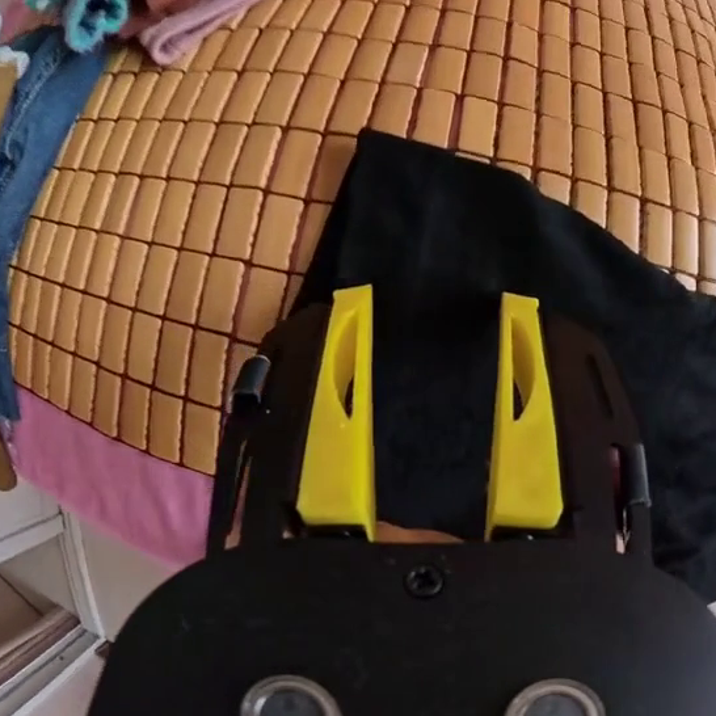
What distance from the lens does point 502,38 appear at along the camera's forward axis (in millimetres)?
201

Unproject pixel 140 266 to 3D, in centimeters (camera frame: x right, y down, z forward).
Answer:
(-16.3, -5.9, 24.7)

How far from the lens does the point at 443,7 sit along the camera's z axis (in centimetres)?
20.8

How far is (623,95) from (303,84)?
0.853 feet

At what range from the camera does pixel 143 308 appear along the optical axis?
0.813 ft

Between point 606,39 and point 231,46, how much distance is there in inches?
13.08

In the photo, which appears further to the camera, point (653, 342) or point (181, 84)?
point (181, 84)

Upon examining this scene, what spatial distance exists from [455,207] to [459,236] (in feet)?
0.06

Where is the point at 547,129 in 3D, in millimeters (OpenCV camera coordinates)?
(129, -159, 200)

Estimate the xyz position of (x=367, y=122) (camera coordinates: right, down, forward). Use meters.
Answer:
(0.001, -0.157, 0.217)

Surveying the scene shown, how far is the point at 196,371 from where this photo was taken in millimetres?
243

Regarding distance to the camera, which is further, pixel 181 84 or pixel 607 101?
pixel 181 84

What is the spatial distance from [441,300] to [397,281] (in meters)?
0.03

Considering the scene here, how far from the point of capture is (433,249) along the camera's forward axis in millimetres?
215

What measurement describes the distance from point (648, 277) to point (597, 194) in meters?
0.07

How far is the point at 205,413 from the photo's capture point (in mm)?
244

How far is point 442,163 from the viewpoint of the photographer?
211 millimetres

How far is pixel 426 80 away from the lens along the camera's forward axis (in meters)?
0.21

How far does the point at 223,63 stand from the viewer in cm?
23.1

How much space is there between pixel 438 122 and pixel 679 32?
311mm

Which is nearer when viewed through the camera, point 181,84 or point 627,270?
point 627,270
